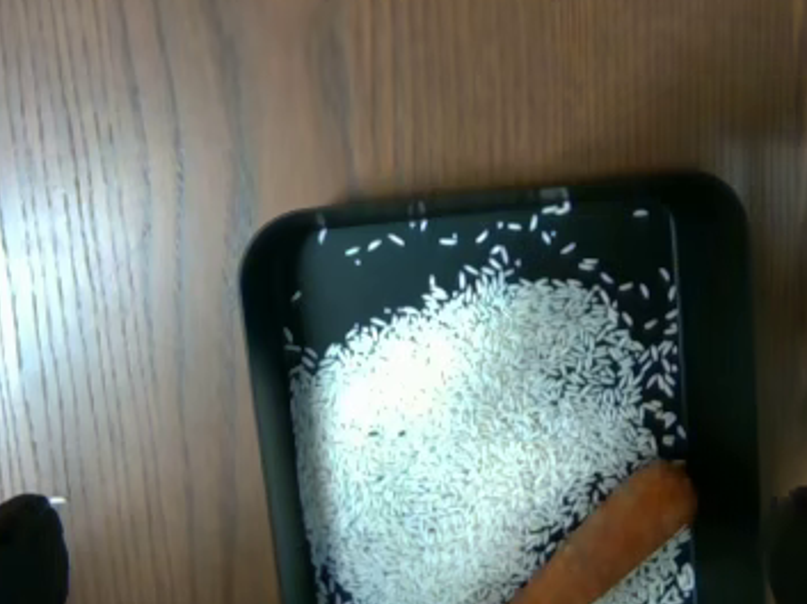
Prompt: How far is the black tray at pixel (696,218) laterally from where the fingertips are in centimetres?
Response: right by 11.6

Prompt: What's the horizontal offset of the carrot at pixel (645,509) from the tool tip in this view in centimetres?
Response: right by 9.6

Prompt: 40 centimetres forward along the gripper axis — would that still leave it short of the carrot? (yes/no)
Response: no

Prompt: If the hand keeps moving straight where it points, how far until the fingertips are level with the black tray in centimetres?
Response: 20.8

